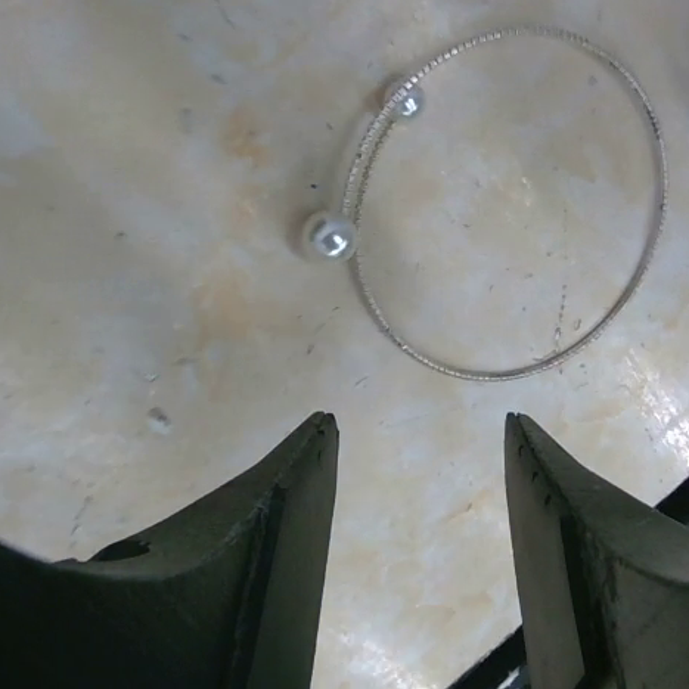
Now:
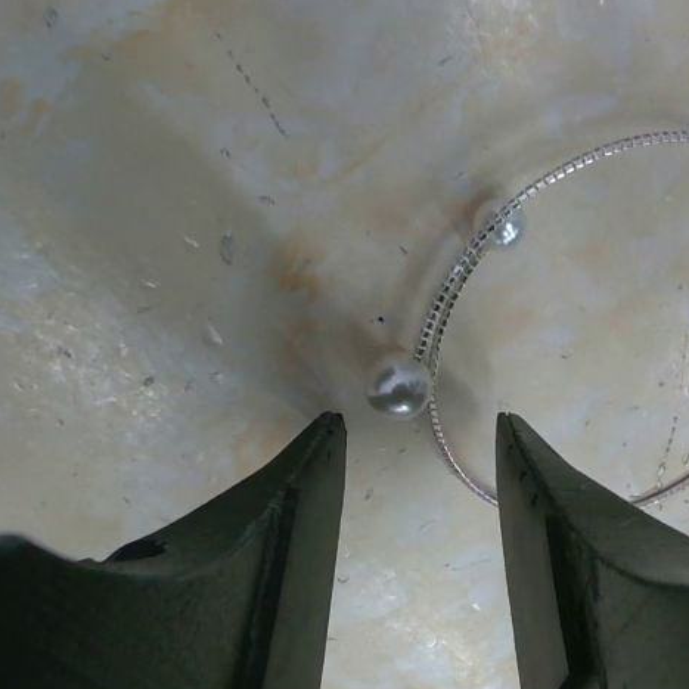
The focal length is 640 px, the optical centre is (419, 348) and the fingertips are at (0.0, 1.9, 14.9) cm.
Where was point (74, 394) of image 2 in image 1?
[54, 248]
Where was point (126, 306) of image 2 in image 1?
[100, 165]
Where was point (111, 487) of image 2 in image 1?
[86, 337]
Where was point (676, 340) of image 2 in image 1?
[558, 214]
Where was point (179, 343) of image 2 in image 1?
[145, 203]
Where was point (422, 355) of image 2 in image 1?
[346, 211]
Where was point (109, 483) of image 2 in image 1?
[85, 332]
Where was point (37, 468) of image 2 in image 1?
[22, 314]
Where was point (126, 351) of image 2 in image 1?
[100, 208]
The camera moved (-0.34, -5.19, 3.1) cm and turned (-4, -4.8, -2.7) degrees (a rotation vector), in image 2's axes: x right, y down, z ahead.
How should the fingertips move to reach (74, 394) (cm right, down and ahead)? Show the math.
Match in image 1: (54, 248)
Lens distortion: small
Corrected for the turn = (54, 248) rotated by (4, 4.8, 2.7) degrees = (123, 191)
Disparity in y = 191 - 394 = -203 px
Pixels from centre = 191 - 348 = -157 px
Depth = (focal length * move down - pixels from centre * move ahead) / disparity = (640 * (-5.19) - (-157) * 3.1) / (-203) = (-3321.6 - (-486.7)) / (-203) = -2834.9 / (-203) = 14.0 cm
Right of the camera = (x - centre x) * depth / focal length = (74 - 419) * 14.0 / 640 = -7.5 cm
Down from the camera = (y - centre y) * depth / focal length = (394 - 348) * 14.0 / 640 = 1.0 cm
From the fingertips = (right, down, depth) - fingertips = (-7.5, 1.0, 14.0) - (0.0, 1.9, 14.9) = (-7.5, -0.9, -0.9) cm
Between the fingers? no
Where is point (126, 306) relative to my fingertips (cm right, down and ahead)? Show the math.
Match in image 1: (100, 165)
Lens distortion: small
Corrected for the turn = (100, 165) rotated by (4, 4.8, 2.7) degrees = (168, 110)
Disparity in y = 110 - 306 = -196 px
Pixels from centre = 110 - 348 = -238 px
Depth = (focal length * move down - pixels from centre * move ahead) / disparity = (640 * (-5.19) - (-238) * 3.1) / (-196) = (-3321.6 - (-737.8)) / (-196) = -2583.8 / (-196) = 13.2 cm
Right of the camera = (x - centre x) * depth / focal length = (126 - 419) * 13.2 / 640 = -6.0 cm
Down from the camera = (y - centre y) * depth / focal length = (306 - 348) * 13.2 / 640 = -0.9 cm
From the fingertips = (right, down, depth) - fingertips = (-6.0, -0.9, 13.2) - (0.0, 1.9, 14.9) = (-6.0, -2.8, -1.7) cm
Between the fingers? no
